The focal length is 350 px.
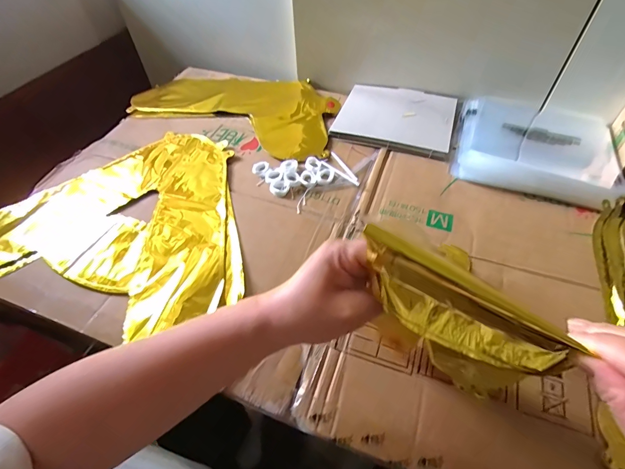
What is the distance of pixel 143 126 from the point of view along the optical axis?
2.108 feet

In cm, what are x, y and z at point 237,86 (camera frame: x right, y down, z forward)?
(-15.5, -30.5, 71.9)

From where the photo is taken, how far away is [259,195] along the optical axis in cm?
51.2

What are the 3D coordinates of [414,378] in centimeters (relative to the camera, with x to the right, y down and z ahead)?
(10.2, 14.4, 34.9)

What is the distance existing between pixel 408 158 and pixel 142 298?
432 millimetres

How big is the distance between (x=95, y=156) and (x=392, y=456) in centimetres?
59.9

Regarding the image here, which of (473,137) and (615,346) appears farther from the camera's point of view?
(473,137)

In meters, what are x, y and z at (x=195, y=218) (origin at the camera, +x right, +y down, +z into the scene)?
(-0.162, -0.022, 0.480)

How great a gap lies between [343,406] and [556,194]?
1.384 feet

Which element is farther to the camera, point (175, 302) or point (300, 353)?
point (175, 302)

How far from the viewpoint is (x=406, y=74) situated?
2.265 feet

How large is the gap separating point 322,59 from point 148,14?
2.245 feet

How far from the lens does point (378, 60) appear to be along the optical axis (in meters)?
0.678

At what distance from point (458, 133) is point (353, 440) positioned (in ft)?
1.635

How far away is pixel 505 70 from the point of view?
2.192ft

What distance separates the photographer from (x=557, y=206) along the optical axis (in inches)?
19.35

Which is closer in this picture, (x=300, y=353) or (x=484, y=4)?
(x=300, y=353)

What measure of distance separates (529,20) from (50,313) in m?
0.859

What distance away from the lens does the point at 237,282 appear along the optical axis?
16.06 inches

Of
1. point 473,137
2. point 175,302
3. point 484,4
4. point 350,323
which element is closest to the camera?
point 350,323

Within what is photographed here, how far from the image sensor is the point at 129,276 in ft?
1.385

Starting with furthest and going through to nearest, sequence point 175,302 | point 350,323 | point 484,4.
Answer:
point 484,4 → point 175,302 → point 350,323

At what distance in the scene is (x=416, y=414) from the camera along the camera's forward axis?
32.9cm
